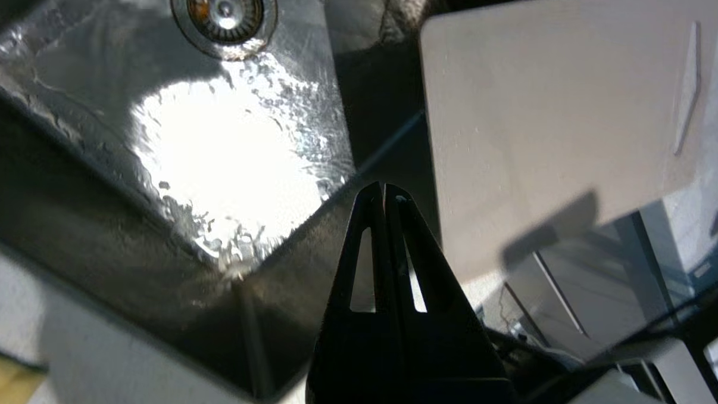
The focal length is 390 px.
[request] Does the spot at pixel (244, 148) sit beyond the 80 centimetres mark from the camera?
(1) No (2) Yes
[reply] (1) No
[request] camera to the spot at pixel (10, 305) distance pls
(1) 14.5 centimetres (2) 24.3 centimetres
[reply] (2) 24.3 centimetres
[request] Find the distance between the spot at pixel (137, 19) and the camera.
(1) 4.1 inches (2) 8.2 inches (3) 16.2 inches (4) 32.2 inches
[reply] (3) 16.2 inches
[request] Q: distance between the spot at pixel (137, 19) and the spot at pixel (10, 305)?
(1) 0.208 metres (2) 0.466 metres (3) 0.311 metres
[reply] (3) 0.311 metres
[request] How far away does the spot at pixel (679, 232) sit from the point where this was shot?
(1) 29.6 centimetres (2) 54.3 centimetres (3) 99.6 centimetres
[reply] (2) 54.3 centimetres
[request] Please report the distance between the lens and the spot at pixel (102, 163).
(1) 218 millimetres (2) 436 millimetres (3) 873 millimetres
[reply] (2) 436 millimetres
